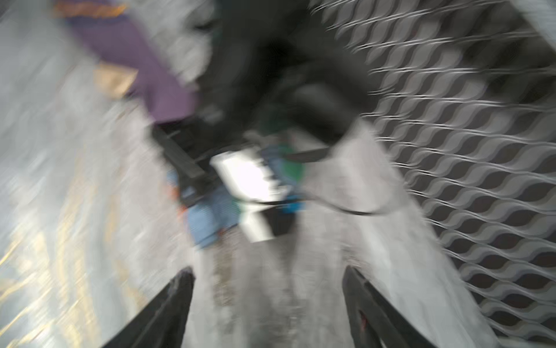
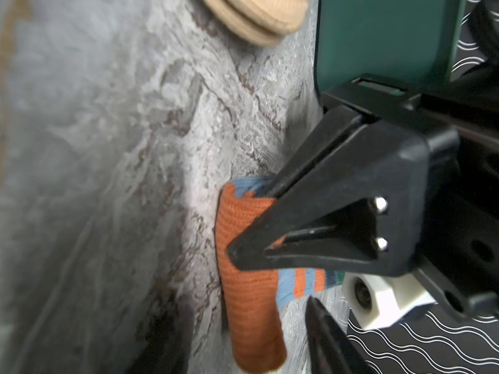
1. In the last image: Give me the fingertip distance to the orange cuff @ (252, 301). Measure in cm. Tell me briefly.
About 1.0 cm straight-line.
